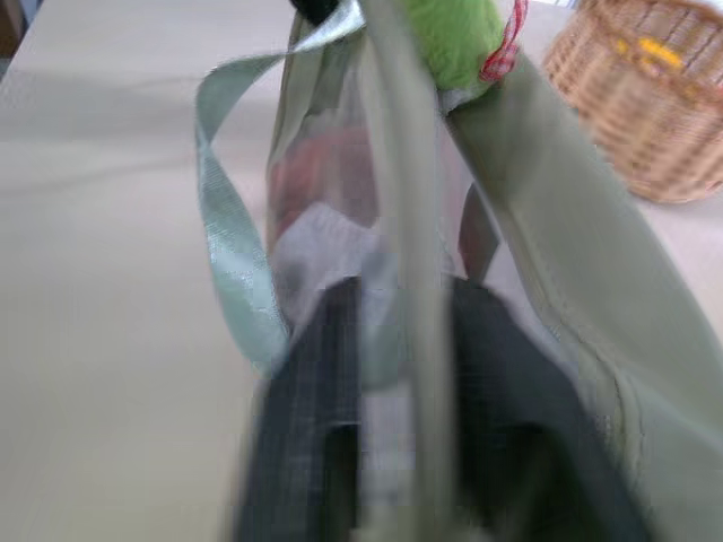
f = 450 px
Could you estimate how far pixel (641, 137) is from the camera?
35.7 centimetres

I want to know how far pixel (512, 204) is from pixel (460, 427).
10.4 centimetres

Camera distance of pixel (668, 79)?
31.9 centimetres

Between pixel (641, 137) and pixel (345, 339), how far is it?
38.7 centimetres

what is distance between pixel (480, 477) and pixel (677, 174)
41.5 centimetres

